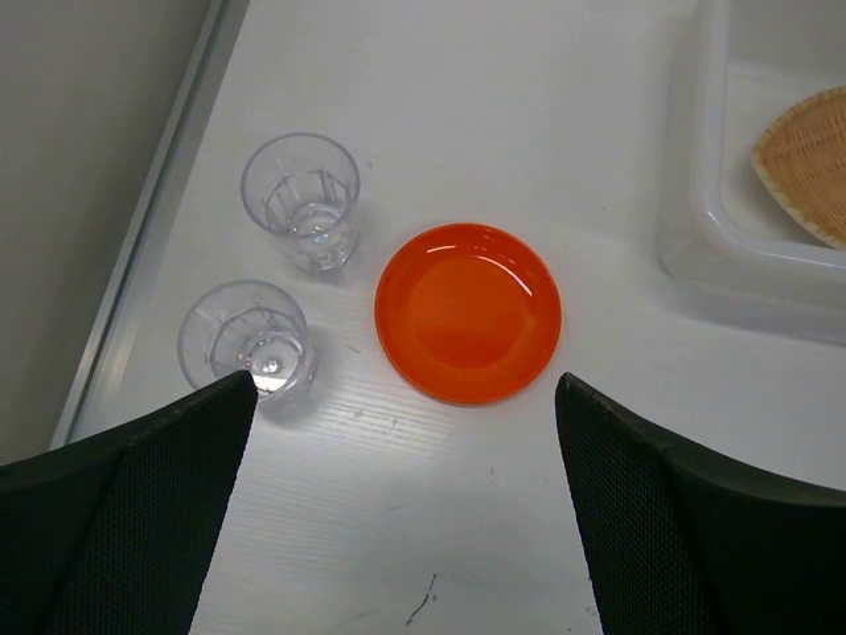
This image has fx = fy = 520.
Q1. Does the orange plate at pixel (468, 303) appear on the right-hand side relative to the gripper? Return a boolean.
A1. true

Q2. how far in front of the tool tip is the orange plate at pixel (468, 303), along the approach
A2. Still 20 centimeters.

